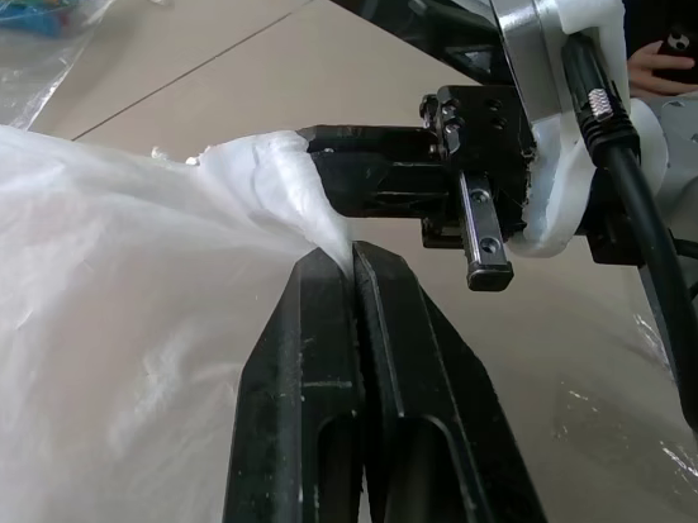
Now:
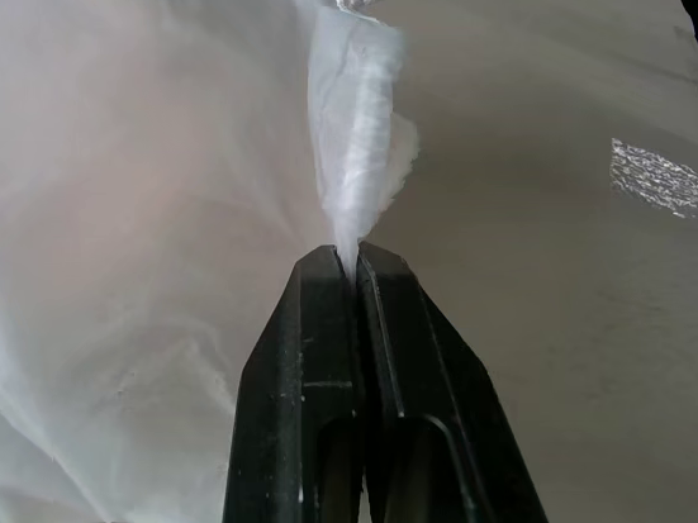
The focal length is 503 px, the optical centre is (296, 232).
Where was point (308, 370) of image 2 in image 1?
on the gripper
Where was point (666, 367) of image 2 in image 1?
out of view
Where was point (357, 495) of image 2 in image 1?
on the gripper
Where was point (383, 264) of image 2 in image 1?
on the gripper
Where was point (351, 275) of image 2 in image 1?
on the gripper
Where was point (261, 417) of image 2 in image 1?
on the gripper
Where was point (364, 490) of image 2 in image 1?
on the gripper
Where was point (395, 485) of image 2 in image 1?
on the gripper
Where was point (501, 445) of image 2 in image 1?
on the gripper
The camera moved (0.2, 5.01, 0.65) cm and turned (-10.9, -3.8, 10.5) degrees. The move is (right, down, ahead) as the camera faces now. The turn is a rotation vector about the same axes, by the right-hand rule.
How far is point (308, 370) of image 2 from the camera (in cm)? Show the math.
In image 1: it moves with the camera, so can't triangulate
Estimated depth ≈ 6.2 cm
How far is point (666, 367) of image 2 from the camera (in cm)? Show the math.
In image 1: out of view, so can't triangulate
Estimated depth ≈ 18.4 cm
